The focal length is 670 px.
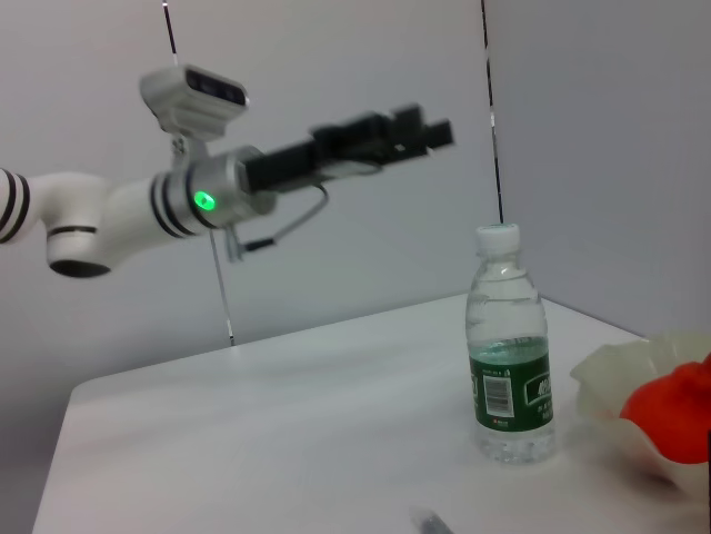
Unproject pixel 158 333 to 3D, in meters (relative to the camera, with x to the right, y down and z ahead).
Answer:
(-0.262, 0.083, 0.865)

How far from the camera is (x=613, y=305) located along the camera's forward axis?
2.510 feet

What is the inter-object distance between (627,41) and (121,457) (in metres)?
0.618

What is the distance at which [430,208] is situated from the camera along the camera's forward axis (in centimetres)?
93.7

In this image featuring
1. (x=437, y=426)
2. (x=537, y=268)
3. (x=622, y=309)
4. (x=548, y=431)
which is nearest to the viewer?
(x=548, y=431)

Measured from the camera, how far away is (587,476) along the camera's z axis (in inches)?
19.27

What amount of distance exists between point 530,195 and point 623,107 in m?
0.216

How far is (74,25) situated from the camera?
0.766 m

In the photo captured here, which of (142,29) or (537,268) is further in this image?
(537,268)

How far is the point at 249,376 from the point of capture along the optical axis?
77.0 cm

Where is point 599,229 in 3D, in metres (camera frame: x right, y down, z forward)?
(0.266, -0.044, 0.761)

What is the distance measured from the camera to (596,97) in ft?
2.367

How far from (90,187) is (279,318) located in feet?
1.249

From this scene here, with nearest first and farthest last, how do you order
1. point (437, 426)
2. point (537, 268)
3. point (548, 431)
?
point (548, 431)
point (437, 426)
point (537, 268)

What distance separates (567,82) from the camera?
2.506 feet

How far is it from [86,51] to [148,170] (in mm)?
147

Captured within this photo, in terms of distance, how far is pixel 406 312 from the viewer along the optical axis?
3.051 ft

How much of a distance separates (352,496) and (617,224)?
1.384ft

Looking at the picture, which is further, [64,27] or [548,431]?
[64,27]

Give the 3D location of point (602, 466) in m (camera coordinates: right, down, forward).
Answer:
(0.176, 0.146, 0.500)

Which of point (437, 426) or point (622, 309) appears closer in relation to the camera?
point (437, 426)

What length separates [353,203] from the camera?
2.967 feet

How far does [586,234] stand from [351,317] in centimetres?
33.3
